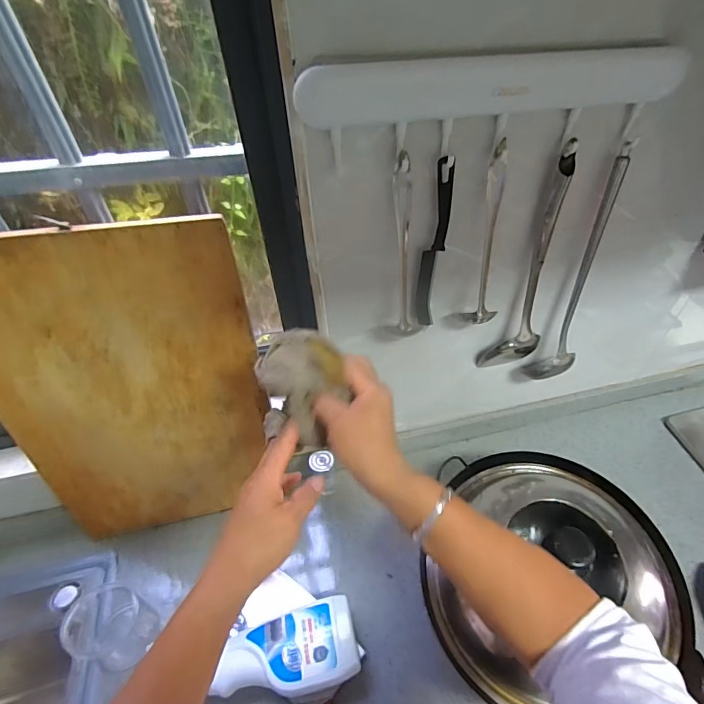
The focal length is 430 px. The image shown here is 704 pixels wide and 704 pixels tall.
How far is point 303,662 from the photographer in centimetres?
53.4

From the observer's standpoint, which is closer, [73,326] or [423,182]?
[423,182]

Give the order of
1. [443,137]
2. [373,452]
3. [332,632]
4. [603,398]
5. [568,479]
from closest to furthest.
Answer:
[373,452] → [443,137] → [332,632] → [568,479] → [603,398]

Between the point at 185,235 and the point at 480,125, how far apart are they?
336 mm

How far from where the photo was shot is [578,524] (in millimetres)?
587

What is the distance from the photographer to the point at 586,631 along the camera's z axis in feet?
0.97

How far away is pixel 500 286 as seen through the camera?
0.60 meters

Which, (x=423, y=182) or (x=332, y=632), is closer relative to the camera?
(x=423, y=182)

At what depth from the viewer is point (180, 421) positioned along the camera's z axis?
633 millimetres

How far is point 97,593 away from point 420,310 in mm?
627

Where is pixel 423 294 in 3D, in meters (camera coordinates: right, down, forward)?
(0.095, -0.073, 0.549)

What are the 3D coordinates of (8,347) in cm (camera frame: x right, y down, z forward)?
(-38.3, -0.4, 53.2)

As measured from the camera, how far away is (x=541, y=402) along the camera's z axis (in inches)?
31.53

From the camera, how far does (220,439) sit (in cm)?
67.0

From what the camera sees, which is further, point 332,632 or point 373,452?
point 332,632

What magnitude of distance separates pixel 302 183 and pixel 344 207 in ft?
0.17

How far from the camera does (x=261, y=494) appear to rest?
35.2 centimetres

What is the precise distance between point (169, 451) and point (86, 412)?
0.391ft

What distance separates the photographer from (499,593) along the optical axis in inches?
12.45

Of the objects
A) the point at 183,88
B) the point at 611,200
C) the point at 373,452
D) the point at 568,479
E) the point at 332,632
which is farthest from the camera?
the point at 183,88

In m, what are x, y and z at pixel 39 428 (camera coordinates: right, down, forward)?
(-0.386, 0.098, 0.582)

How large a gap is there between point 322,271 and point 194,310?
0.546 feet

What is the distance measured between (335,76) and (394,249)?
0.19 m
